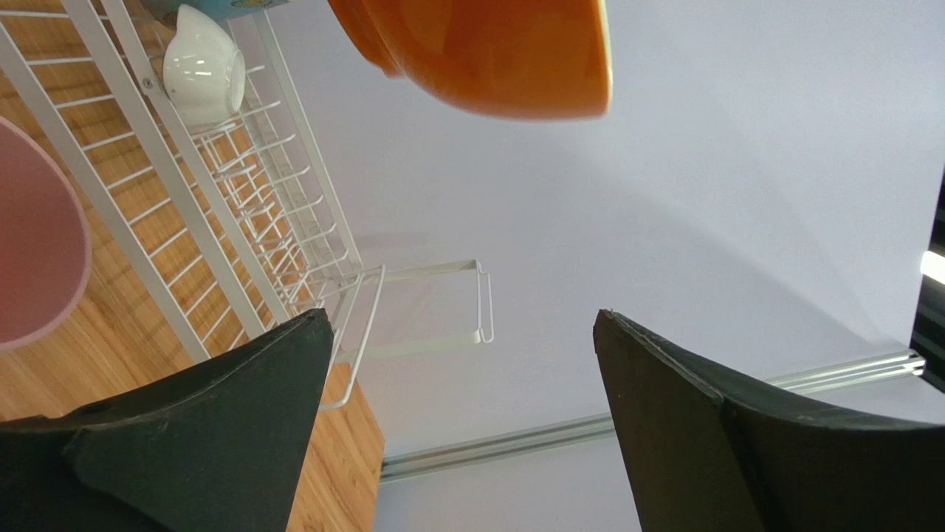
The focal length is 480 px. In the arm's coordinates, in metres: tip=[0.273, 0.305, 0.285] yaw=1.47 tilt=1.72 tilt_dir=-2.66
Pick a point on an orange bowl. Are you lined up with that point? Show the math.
Orange bowl: pixel (488, 50)
Spot straight below the gripper: left of the picture
Error right in the picture ≈ -0.073 m (measured in the arm's xy plane; from this camera angle, the point appears right of the landing spot)
Error up in the picture ≈ -0.005 m
Picture right, in the arm's axes = (cos(yaw), sin(yaw)) = (cos(1.47), sin(1.47)) = (0.101, 0.995)
Picture up, in the arm's axes = (-sin(yaw), cos(yaw)) = (-0.995, 0.101)
Move = error right × picture right + error up × picture up = -0.073 × (0.101, 0.995) + (-0.005) × (-0.995, 0.101) = (-0.002, -0.073) m
Goal = tip + move = (0.273, 0.305) + (-0.002, -0.073) = (0.271, 0.232) m
Distance to move = √((-0.002)² + (-0.073)²) = 0.073 m
Lined up (within 0.02 m)? 0.073 ≥ 0.02, so no
